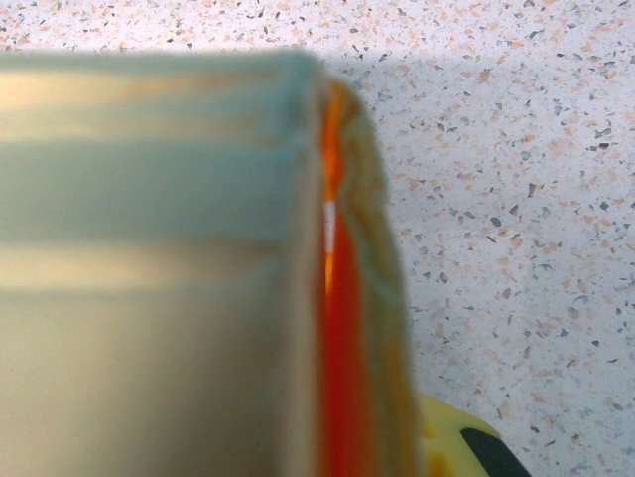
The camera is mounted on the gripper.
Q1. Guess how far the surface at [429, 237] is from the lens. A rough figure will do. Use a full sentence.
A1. The depth of the surface at [429, 237] is 122 mm.

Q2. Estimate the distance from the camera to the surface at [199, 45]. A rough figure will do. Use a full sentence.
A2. Looking through the camera, the surface at [199, 45] is about 146 mm away.

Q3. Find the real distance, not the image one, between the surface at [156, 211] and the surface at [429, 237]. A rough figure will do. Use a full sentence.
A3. Measured in 3D, the distance from the surface at [156, 211] to the surface at [429, 237] is 85 mm.

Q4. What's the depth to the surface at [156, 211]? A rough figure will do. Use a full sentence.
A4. The estimated depth of the surface at [156, 211] from the camera is 119 mm.

